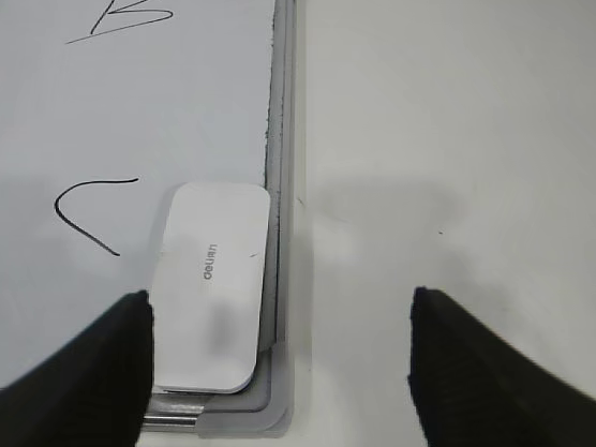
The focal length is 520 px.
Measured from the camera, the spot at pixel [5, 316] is 30.4 centimeters away.
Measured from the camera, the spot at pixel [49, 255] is 32.8 centimeters away.
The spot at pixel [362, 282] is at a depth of 33.5 centimeters.
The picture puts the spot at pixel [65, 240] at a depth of 33.4 centimeters.
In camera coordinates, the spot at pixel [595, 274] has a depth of 34.4 centimeters.
